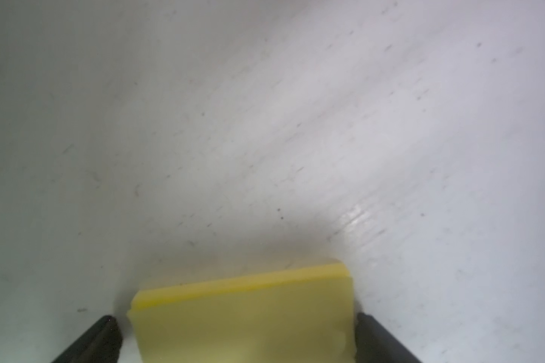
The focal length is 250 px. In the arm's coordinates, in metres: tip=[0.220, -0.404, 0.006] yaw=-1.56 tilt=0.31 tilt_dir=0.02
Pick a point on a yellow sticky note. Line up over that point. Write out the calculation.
Yellow sticky note: at (246, 344)
Going straight down, the gripper lands at: (243, 329)
Offset right in the picture ≈ 0.001 m
Offset up in the picture ≈ 0.004 m
Picture right, in the arm's axes = (cos(yaw), sin(yaw)) = (cos(-1.56), sin(-1.56)) = (0.011, -1.000)
Picture up, in the arm's axes = (-sin(yaw), cos(yaw)) = (1.000, 0.011)
Move = offset right × picture right + offset up × picture up = 0.001 × (0.011, -1.000) + 0.004 × (1.000, 0.011) = (0.004, -0.001) m
Target = tip + move = (0.220, -0.404) + (0.004, -0.001) = (0.224, -0.405) m
Length of the move = √(0.004² + (-0.001)²) = 0.004 m
Lined up before the move (within 0.02 m)? 0.004 < 0.02, so yes
